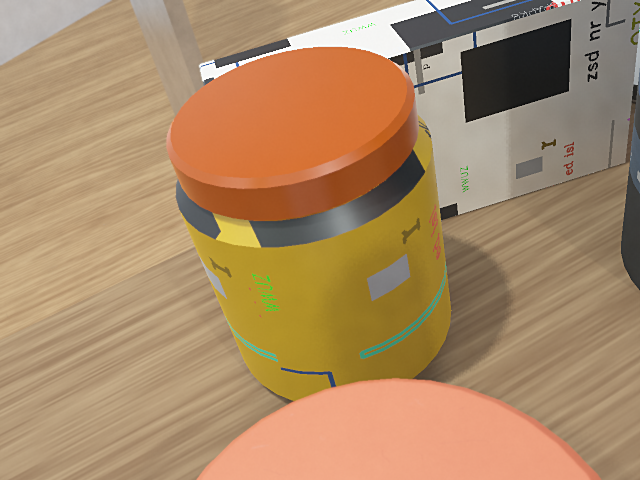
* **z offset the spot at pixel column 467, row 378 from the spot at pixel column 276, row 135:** 4.7 centimetres
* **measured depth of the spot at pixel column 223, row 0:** 252.3 centimetres
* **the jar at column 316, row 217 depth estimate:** 18.8 centimetres
